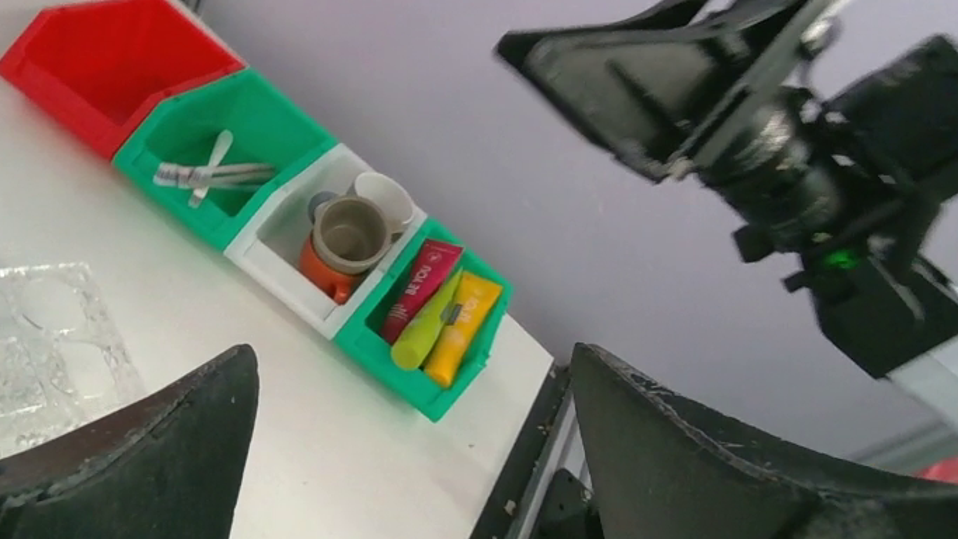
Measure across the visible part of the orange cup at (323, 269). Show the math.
Physical span ~ 5.8 cm
Opposite edges: (302, 252), (351, 293)
Apparent span = sqrt((351 - 302)**2 + (293 - 252)**2) = 64 px
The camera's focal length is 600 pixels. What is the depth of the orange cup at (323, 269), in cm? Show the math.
Depth = focal length * physical span / apparent span = 600 * 5.8 / 64 = 54.4 cm
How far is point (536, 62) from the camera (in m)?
0.262
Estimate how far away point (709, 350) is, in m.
0.743
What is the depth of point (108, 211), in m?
0.509
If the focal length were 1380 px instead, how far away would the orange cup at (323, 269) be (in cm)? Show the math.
Depth = focal length * physical span / apparent span = 1380 * 5.8 / 64 = 125.1 cm
